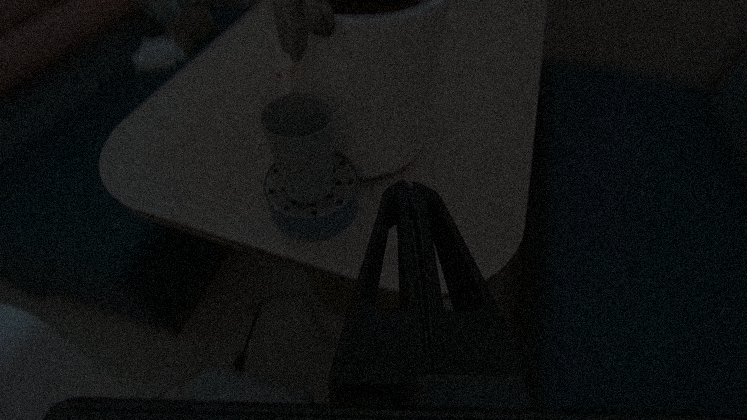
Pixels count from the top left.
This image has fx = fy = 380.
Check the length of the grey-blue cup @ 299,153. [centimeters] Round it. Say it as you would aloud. thirteen centimetres
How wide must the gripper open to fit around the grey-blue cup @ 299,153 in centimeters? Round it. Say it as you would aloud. seven centimetres
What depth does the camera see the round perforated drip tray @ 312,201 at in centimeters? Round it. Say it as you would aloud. forty-six centimetres
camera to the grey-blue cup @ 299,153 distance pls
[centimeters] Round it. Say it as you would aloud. thirty-nine centimetres
